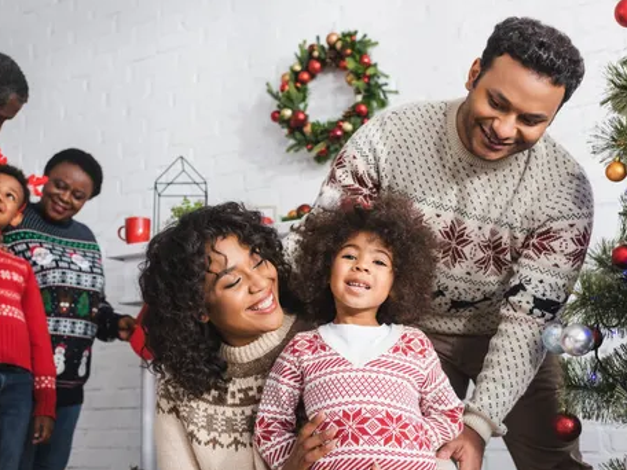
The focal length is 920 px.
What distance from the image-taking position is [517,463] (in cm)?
211

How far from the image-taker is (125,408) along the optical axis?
3.82 metres

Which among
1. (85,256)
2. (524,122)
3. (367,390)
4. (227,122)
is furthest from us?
(227,122)

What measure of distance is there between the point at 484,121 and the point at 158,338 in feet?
2.43

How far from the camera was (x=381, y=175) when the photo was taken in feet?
6.40

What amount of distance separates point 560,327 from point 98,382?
2.68 m

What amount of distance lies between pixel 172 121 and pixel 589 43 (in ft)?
5.74

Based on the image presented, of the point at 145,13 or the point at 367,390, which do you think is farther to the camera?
the point at 145,13

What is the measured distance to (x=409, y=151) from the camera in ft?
6.38

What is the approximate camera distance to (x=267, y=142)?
3.70 metres

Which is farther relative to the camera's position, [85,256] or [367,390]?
[85,256]

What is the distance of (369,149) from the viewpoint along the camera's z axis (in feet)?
6.42

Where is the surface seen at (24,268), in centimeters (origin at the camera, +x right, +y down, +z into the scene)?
(-84, 10, 264)

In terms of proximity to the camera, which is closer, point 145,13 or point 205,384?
point 205,384

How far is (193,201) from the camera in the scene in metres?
3.84

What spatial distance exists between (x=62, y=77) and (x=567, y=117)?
7.67 feet

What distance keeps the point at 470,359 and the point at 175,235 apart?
2.55ft

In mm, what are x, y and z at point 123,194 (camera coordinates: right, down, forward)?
(-834, -178, 3992)

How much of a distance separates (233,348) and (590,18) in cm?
205

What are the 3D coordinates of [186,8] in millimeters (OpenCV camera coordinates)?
(-551, -979, 3969)

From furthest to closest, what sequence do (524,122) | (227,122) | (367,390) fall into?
(227,122) → (524,122) → (367,390)

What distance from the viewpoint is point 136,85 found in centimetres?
406

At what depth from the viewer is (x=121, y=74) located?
410cm
